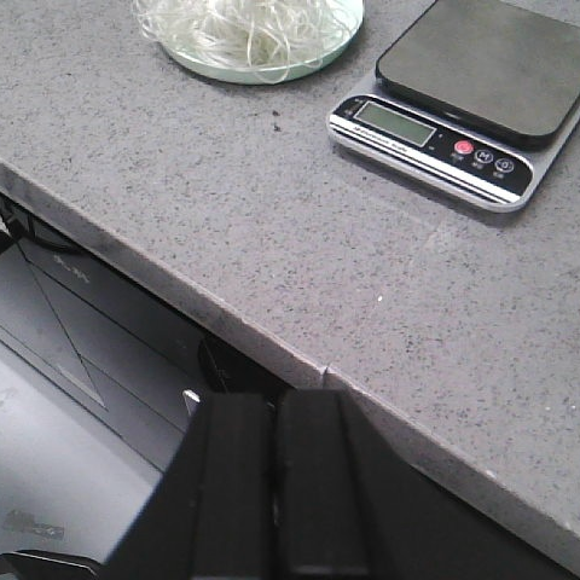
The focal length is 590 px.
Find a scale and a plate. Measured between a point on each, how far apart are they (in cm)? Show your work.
Scale: pixel (475, 99), depth ≈ 41.3 cm
Plate: pixel (290, 73), depth ≈ 46.7 cm
Offset across the image ≈ 13.0 cm
Depth offset = 46.7 − 41.3 = 5.4 cm
Straight-line distance = √(offset across the image² + depth offset²) = √(13.0² + 5.4²) = 14.1 cm
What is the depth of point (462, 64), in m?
0.435
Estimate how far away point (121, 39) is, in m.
0.519
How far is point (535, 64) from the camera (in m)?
0.434
